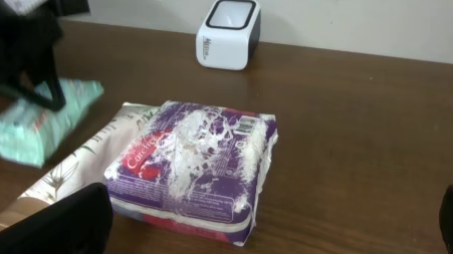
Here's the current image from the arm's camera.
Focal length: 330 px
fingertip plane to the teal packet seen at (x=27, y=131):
0.20 m
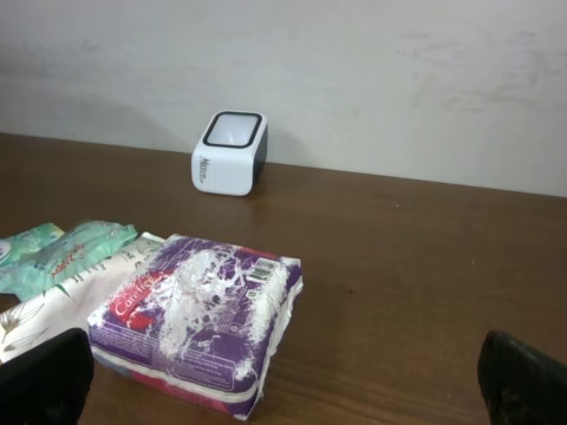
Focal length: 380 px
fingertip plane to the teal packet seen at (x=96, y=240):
0.25 m
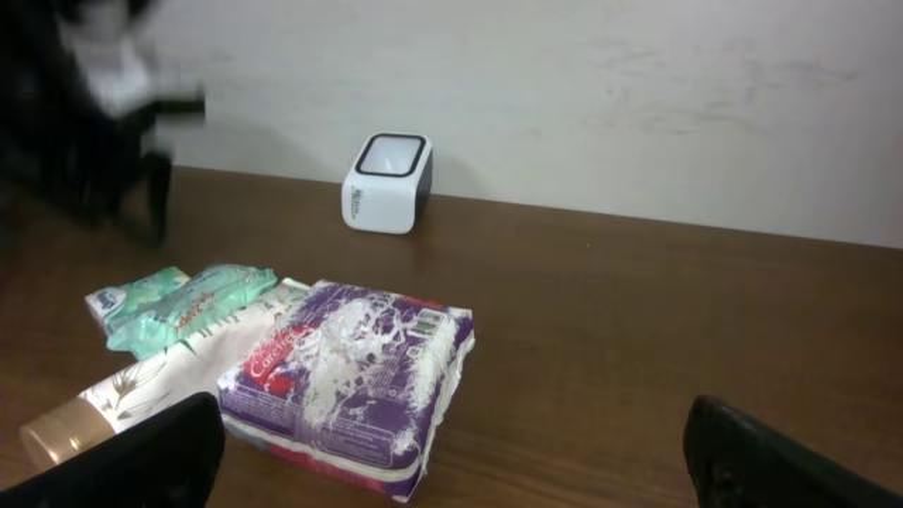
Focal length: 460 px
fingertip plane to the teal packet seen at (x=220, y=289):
0.24 m
